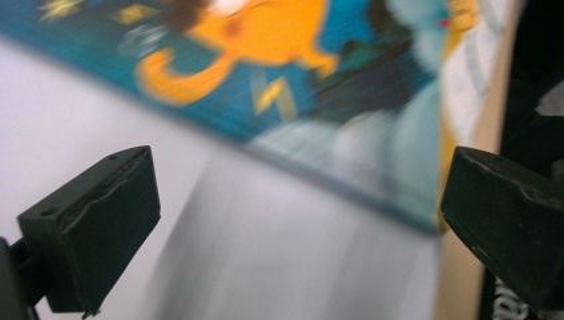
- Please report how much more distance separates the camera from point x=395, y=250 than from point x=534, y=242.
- 5.9 centimetres
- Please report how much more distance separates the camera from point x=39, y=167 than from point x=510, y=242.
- 6.6 centimetres
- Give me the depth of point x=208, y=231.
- 12.3 centimetres
